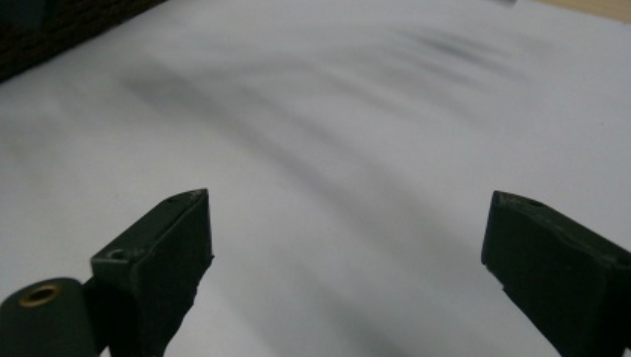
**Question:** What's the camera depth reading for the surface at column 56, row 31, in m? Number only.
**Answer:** 0.303

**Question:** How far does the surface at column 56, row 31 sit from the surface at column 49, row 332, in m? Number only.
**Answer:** 0.360

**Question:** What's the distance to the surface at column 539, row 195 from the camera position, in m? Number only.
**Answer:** 0.188

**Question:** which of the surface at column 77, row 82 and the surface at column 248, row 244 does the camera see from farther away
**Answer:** surface at column 77, row 82

